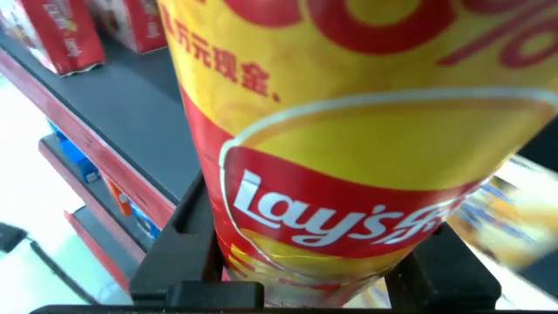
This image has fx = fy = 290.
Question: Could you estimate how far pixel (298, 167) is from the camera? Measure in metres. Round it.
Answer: 0.05 m

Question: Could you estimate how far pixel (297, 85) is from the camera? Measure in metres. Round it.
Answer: 0.04 m

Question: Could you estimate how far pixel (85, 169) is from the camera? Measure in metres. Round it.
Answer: 0.83 m

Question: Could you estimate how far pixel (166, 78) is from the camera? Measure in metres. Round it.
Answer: 0.55 m

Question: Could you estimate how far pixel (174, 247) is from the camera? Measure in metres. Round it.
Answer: 0.08 m

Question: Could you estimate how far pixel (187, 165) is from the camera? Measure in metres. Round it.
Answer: 0.40 m

